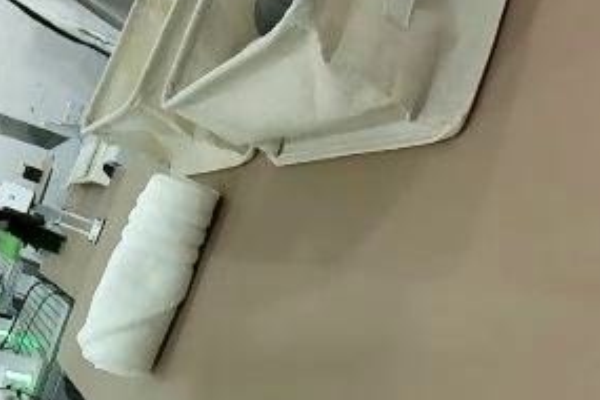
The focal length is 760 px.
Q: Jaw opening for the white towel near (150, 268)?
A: 8.2 cm
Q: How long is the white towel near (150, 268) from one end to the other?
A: 20.7 cm
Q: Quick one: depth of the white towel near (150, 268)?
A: 74.8 cm
